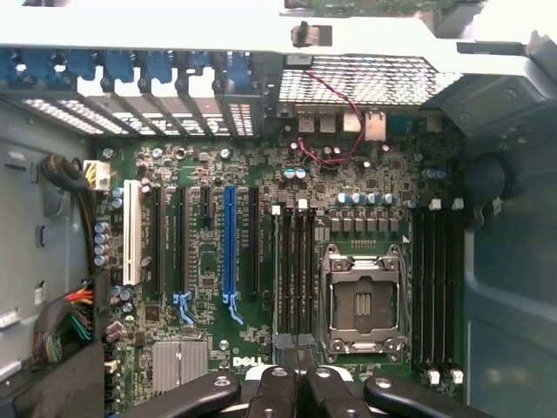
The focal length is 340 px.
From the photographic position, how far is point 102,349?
26.9 cm

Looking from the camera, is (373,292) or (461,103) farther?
(373,292)

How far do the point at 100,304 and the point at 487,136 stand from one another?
0.33 metres

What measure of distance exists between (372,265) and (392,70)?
16.2 cm

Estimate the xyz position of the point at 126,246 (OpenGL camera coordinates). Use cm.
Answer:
(-12.5, -2.8, -28.2)

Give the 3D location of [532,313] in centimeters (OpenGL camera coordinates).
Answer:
(17.4, -6.9, -23.2)

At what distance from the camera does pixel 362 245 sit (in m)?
0.30

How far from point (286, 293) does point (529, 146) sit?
21.2cm

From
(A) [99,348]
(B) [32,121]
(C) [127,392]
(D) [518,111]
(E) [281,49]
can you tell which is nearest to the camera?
(E) [281,49]

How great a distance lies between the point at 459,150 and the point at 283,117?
166mm

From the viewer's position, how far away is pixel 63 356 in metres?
0.23

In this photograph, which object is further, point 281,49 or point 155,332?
point 155,332

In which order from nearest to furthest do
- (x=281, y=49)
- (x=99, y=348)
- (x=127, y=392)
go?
1. (x=281, y=49)
2. (x=99, y=348)
3. (x=127, y=392)

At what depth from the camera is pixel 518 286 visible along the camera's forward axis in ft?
0.81

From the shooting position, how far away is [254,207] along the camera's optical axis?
0.29 m

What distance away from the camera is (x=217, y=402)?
0.262 feet

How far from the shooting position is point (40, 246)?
236 millimetres

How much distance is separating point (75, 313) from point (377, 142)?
26.9 centimetres

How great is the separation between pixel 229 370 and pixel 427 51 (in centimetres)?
27.9

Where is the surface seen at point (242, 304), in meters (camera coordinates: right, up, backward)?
(-0.031, -0.080, -0.300)

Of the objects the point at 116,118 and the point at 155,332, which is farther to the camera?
the point at 155,332

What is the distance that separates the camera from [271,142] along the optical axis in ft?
0.99

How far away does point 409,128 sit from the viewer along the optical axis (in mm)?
306
